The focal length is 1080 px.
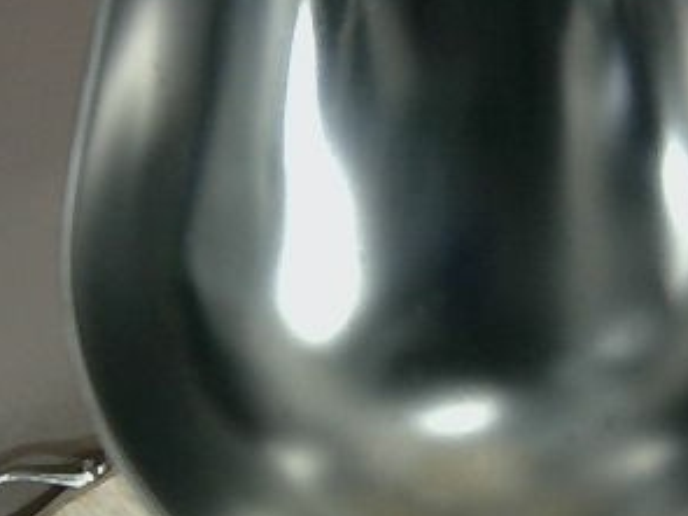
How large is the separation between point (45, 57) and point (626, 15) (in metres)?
0.23

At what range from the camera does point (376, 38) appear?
14.1 cm

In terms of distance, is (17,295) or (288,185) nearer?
(288,185)

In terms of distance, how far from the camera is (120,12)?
0.13 meters

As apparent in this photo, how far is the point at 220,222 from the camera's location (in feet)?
0.44

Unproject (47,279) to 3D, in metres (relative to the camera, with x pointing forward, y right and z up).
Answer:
(0.357, -0.097, -0.007)

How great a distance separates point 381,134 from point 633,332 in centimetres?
4.1

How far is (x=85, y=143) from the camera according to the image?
0.13 m

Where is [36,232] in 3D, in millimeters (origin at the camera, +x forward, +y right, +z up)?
(351, -99, 8)

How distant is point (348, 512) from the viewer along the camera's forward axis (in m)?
0.13

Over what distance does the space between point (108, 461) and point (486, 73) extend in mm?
264

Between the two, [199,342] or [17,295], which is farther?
[17,295]

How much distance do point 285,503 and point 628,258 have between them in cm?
5.3

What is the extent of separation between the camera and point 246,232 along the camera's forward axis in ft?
0.44

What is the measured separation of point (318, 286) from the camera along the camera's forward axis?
0.14 meters

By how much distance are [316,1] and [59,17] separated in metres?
0.21

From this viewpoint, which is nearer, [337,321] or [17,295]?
[337,321]

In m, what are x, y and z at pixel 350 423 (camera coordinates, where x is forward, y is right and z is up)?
(0.135, 0.001, -0.021)

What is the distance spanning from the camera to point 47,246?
1.160ft

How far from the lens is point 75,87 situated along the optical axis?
33.5 cm

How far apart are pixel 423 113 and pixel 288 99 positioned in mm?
18
